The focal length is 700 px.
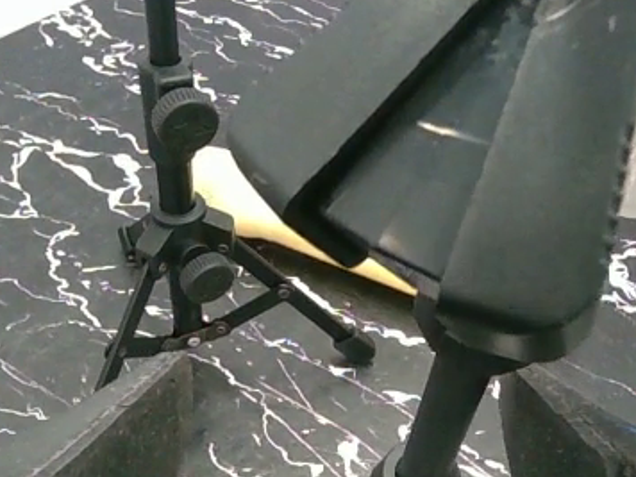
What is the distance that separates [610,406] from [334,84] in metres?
0.342

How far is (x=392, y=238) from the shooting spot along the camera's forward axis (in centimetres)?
6.4

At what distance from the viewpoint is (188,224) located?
0.286 metres

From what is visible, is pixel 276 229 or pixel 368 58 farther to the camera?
pixel 276 229

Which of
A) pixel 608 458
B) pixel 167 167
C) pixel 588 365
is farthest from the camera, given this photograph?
pixel 588 365

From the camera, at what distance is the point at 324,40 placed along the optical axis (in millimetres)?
68

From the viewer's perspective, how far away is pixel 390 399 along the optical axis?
1.140 feet

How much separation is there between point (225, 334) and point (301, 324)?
0.051 meters

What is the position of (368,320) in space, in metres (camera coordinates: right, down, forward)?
(0.028, 0.046, 0.384)

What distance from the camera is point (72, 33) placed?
58.6 centimetres

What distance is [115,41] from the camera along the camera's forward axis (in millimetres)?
583

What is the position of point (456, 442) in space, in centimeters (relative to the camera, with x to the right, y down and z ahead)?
(2.7, 4.0, 13.5)

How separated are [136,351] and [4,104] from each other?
0.278m

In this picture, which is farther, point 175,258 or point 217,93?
point 217,93

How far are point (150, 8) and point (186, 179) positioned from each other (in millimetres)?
67

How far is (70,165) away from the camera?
46.3cm

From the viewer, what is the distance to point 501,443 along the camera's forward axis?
0.301 ft

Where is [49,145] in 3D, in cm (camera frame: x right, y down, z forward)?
(-17.7, -6.1, 47.5)

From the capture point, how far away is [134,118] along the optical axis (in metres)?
0.507

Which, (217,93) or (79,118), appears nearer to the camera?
(79,118)

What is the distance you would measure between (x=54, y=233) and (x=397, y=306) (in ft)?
0.669

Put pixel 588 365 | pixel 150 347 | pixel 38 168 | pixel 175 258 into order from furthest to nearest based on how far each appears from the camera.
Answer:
pixel 38 168
pixel 588 365
pixel 150 347
pixel 175 258

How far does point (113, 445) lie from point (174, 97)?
15.9 cm
